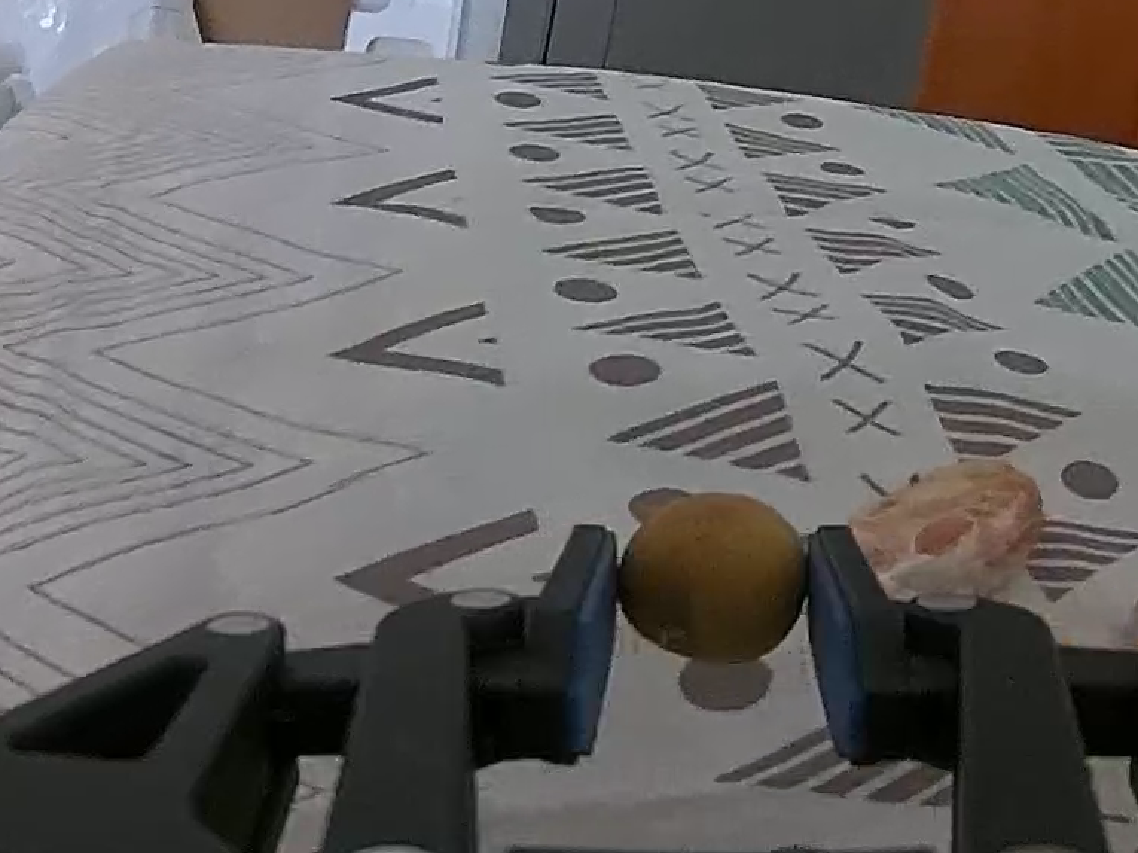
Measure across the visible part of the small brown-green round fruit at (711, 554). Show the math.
Physical span ≈ 2.2 cm
Endpoints: (711, 494), (711, 661)
Span in pixels = 661 - 494 = 167 px
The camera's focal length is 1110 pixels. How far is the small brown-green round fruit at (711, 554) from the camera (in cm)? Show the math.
Depth = focal length · physical span / span in pixels = 1110 · 2.2 / 167 = 14.6 cm
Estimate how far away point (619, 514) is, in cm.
24.4
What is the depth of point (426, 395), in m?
0.263
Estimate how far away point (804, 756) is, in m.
0.199
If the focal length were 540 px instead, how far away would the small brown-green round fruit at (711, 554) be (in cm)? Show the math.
Depth = focal length · physical span / span in pixels = 540 · 2.2 / 167 = 7.1 cm
